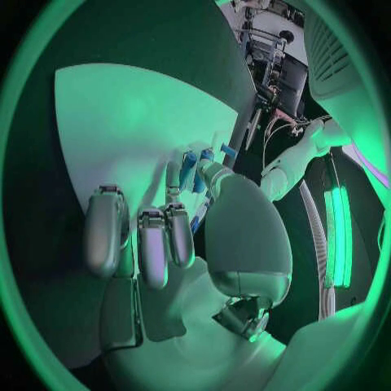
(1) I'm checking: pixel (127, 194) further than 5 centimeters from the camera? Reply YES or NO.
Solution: YES.
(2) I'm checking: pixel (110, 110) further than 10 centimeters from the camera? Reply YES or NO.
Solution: NO.
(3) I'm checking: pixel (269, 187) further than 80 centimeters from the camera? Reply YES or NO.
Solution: NO.
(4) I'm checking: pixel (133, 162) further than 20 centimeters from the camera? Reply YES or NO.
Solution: NO.
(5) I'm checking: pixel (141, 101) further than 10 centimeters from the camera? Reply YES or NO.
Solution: NO.
